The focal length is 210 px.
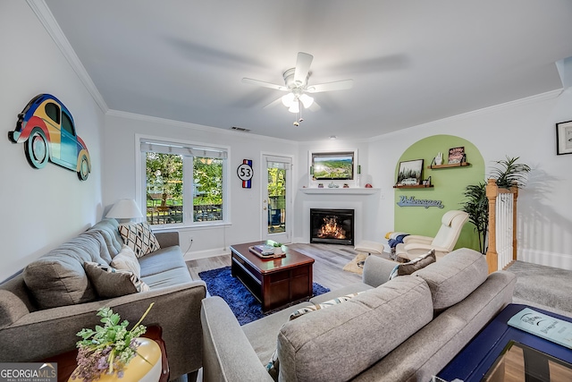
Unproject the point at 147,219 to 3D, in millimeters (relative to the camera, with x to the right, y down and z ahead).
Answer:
(-2400, 497, 3625)

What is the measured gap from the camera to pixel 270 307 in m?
2.20

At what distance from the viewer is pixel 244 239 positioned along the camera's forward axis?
4.45 metres

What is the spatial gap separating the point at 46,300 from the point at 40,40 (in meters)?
1.71

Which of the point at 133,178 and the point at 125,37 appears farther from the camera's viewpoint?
the point at 133,178

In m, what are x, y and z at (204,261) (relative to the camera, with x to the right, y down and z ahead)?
(-1.46, 1.26, 3.73)

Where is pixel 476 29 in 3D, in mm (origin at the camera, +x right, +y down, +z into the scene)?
(1447, -1227, 1581)

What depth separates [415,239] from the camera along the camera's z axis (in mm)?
3430

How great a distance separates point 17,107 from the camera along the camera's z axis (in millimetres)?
1215

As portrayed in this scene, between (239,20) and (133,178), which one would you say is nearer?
(239,20)

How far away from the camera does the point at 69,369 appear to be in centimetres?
89

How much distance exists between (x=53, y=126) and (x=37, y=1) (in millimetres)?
772

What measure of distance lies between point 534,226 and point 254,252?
12.2 ft

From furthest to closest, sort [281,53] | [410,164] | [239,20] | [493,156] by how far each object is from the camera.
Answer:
[410,164], [493,156], [281,53], [239,20]

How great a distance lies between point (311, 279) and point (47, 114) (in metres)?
2.71

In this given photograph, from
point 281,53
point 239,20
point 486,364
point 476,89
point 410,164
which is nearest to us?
point 486,364

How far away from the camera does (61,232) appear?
1.70 metres

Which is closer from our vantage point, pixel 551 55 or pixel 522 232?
pixel 551 55

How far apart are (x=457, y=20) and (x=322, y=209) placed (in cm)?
392

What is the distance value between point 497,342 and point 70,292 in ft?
6.78

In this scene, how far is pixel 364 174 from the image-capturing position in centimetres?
486

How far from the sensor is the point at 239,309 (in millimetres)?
2213

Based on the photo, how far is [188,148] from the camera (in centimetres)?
384
